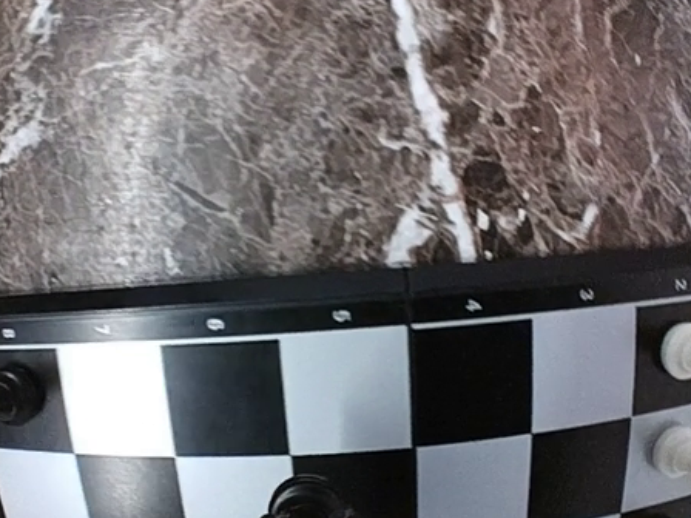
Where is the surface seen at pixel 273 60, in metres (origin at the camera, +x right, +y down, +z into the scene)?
(-0.020, -0.056, 0.142)

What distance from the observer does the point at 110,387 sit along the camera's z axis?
0.425 feet

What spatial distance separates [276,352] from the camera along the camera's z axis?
130mm

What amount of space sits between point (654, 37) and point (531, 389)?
11.9 cm

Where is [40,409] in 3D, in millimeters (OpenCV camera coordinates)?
(-87, 43, 129)

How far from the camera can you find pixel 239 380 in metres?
0.13

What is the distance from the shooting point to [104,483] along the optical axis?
0.13 m

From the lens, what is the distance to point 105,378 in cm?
12.9

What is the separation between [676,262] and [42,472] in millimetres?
194

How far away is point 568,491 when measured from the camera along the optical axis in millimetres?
132

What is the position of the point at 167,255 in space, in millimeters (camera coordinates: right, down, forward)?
(-51, -1, 145)

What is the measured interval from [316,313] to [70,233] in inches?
3.14

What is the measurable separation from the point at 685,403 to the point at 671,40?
0.375ft

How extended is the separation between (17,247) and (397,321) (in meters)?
0.12

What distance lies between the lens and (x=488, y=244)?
0.14 m

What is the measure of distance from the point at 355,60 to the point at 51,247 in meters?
0.11

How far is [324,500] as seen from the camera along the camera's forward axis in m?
0.10

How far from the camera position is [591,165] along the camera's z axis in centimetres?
14.5
